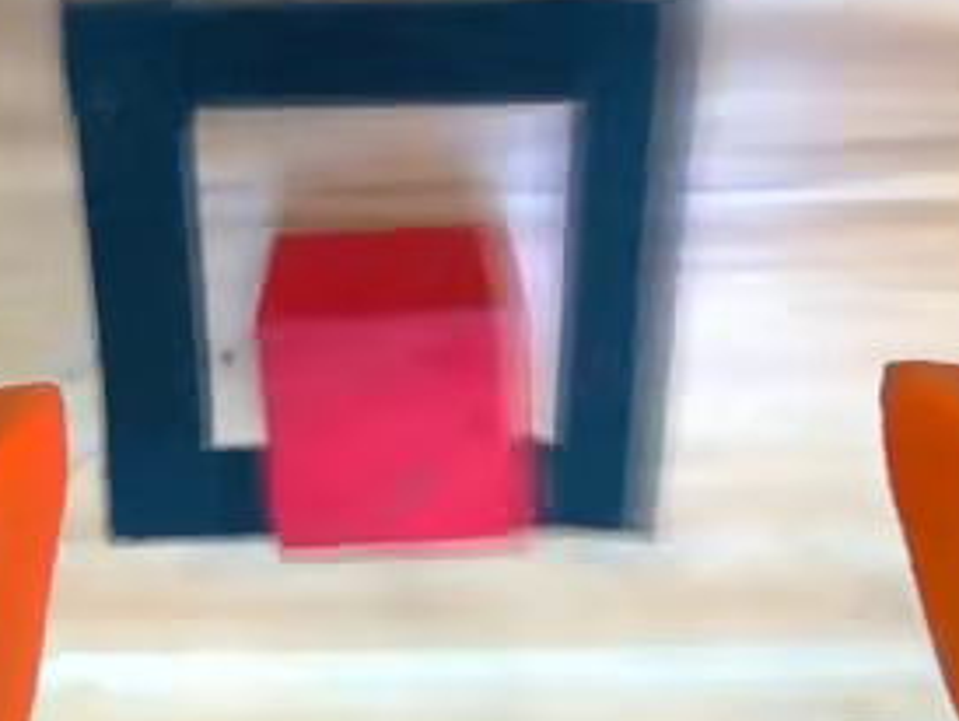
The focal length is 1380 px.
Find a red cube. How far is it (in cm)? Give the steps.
Pixel: (390, 341)
Endpoints: (265, 393), (523, 376)
Apparent size = sqrt((523 - 265)**2 + (393 - 376)**2) = 259 px
Real size ~ 3.8 cm
Depth = focal length * real size / apparent size = 1380 * 3.8 / 259 = 20.2 cm
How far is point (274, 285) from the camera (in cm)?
21.4
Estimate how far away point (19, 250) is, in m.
0.237
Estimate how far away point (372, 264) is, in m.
0.221
